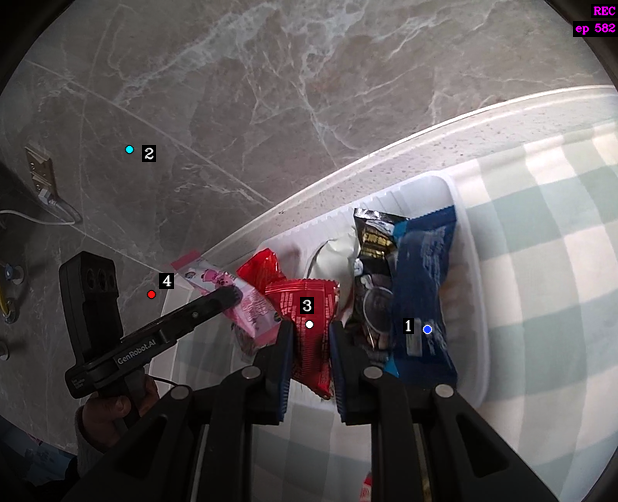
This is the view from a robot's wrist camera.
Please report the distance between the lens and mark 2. 7.9 inches
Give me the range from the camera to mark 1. 5.2 inches
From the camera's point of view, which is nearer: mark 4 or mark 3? mark 3
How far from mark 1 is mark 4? 25.3 inches
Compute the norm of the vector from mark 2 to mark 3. 11.5 inches
